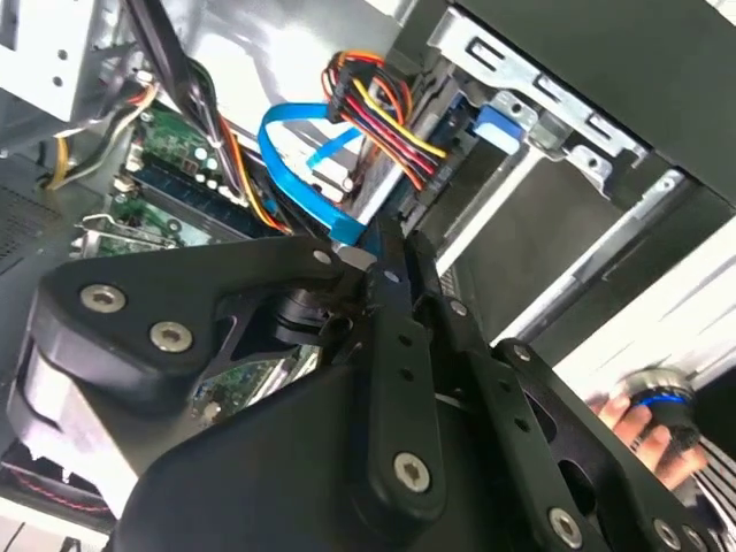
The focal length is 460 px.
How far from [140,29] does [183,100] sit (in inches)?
1.96

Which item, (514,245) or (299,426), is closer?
(299,426)

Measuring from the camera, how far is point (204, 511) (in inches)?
2.21

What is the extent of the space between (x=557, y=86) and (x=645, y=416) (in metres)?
0.373

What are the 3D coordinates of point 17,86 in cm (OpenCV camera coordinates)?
(-12.5, -6.6, 16.1)

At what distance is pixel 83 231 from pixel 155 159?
79 mm

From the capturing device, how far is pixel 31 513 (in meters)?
0.307

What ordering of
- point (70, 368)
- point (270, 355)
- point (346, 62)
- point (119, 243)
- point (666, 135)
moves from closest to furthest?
point (70, 368), point (270, 355), point (666, 135), point (346, 62), point (119, 243)

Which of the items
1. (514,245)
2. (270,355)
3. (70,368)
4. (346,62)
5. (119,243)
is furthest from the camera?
(119,243)

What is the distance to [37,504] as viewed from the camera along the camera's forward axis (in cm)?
30.9

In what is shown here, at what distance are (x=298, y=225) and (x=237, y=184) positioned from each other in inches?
1.86

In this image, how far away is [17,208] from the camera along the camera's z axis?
307mm

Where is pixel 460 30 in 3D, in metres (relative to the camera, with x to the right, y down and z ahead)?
(0.028, -0.073, 0.136)

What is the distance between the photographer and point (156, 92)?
29.4 centimetres

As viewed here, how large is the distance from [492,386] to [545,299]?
4.16 inches

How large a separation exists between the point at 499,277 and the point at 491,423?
19.9 centimetres

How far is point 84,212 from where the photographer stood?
33.6 centimetres

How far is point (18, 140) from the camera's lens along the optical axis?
197 mm

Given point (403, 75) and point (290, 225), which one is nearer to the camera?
point (403, 75)

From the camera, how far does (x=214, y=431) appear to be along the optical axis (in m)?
0.067

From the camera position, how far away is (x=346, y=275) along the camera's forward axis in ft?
0.390

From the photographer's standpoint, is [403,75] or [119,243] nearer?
[403,75]

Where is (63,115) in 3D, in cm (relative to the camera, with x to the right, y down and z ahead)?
(-11.1, -5.8, 16.5)
